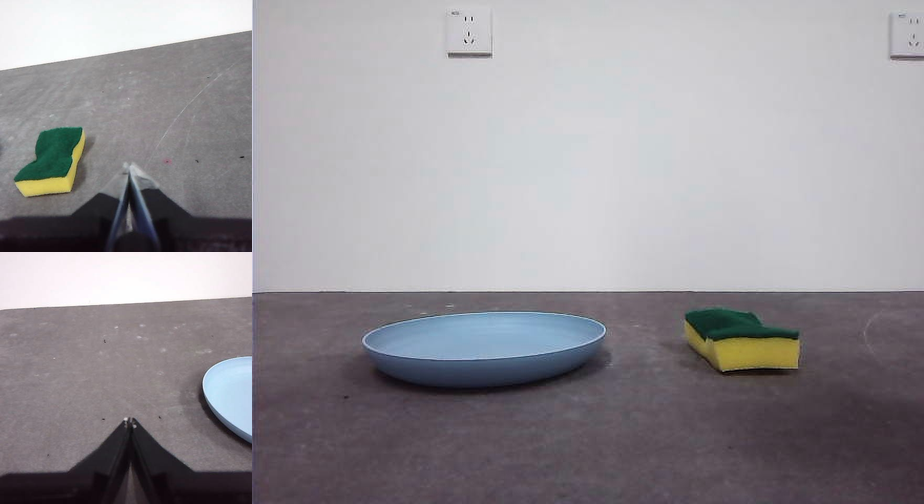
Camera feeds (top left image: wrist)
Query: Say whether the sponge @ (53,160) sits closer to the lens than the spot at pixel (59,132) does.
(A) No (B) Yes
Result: (B) Yes
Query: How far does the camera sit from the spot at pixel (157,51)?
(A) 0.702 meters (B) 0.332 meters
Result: (A) 0.702 meters
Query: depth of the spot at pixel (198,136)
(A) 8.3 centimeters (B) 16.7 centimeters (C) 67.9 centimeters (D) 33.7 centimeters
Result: (D) 33.7 centimeters
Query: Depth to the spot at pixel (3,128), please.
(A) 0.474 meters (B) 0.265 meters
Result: (A) 0.474 meters
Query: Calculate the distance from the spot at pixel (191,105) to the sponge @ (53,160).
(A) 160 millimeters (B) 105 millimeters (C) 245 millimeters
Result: (C) 245 millimeters
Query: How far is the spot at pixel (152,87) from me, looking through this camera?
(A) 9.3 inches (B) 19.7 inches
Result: (B) 19.7 inches
